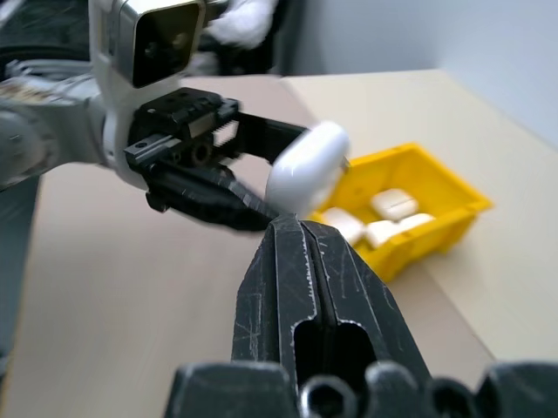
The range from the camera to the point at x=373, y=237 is 14.0 inches.
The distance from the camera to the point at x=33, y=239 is 14.0 inches.
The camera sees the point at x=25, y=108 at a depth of 8.0 inches.
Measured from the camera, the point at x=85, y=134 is 8.3 inches away.
